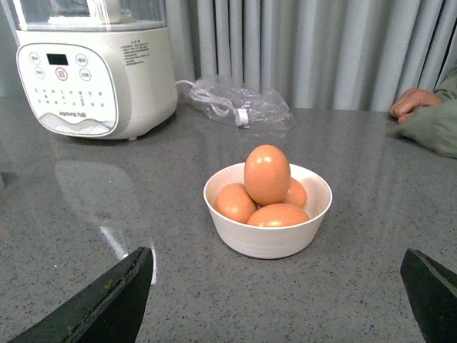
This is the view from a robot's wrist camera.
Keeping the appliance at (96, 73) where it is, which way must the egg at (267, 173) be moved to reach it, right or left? Left
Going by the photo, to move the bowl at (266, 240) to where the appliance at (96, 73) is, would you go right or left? Left
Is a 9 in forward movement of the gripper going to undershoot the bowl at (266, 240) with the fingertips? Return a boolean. False
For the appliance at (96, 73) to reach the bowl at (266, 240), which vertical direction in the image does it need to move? Down
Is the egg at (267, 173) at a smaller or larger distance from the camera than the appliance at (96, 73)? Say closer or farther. Closer
